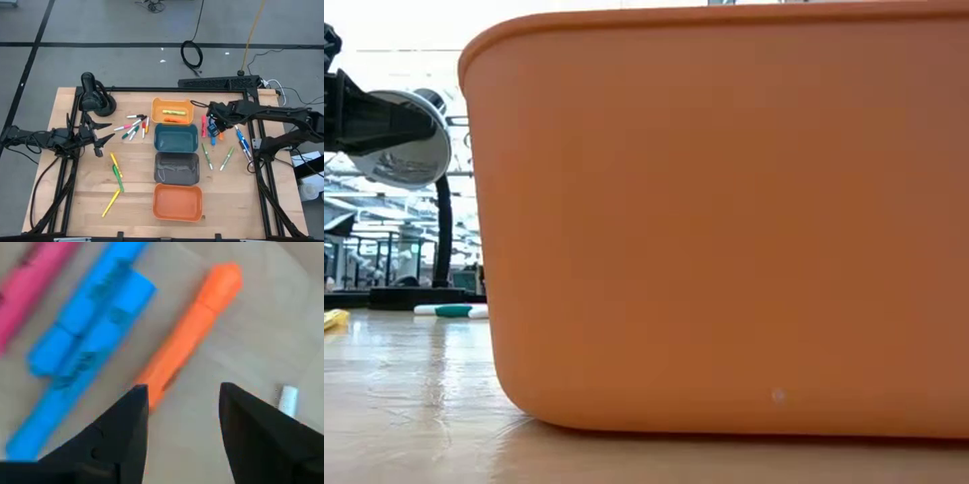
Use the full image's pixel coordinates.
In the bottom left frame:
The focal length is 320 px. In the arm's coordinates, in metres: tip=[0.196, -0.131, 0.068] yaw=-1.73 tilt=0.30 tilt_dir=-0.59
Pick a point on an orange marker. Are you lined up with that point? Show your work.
Orange marker: at (190, 331)
Spot straight below the gripper: (153, 365)
Gap right in the image ≈ 0.021 m
Gap up in the image ≈ 0.020 m
Image right, in the arm's axes = (cos(yaw), sin(yaw)) = (cos(-1.73), sin(-1.73)) = (-0.159, -0.987)
Image up, in the arm's axes = (-sin(yaw), cos(yaw)) = (0.987, -0.159)
Move = gap right * image right + gap up * image up = 0.021 * (-0.159, -0.987) + 0.020 * (0.987, -0.159) = (0.016, -0.024) m
New position = tip + move = (0.196, -0.131) + (0.016, -0.024) = (0.212, -0.155) m
Distance to move = sqrt(0.016^2 + (-0.024)^2) = 0.029 m
Lined up (within 0.02 m)? 0.029 >= 0.02, so no
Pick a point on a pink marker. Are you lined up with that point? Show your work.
Pink marker: at (43, 253)
Spot straight below the gripper: (153, 365)
Gap right in the image ≈ -0.057 m
Gap up in the image ≈ 0.060 m
Image right, in the arm's axes = (cos(yaw), sin(yaw)) = (cos(-1.73), sin(-1.73)) = (-0.159, -0.987)
Image up, in the arm's axes = (-sin(yaw), cos(yaw)) = (0.987, -0.159)
Move = gap right * image right + gap up * image up = -0.057 * (-0.159, -0.987) + 0.060 * (0.987, -0.159) = (0.068, 0.047) m
New position = tip + move = (0.196, -0.131) + (0.068, 0.047) = (0.264, -0.084) m
Distance to move = sqrt(0.068^2 + 0.047^2) = 0.083 m
Lined up (within 0.02 m)? 0.083 >= 0.02, so no
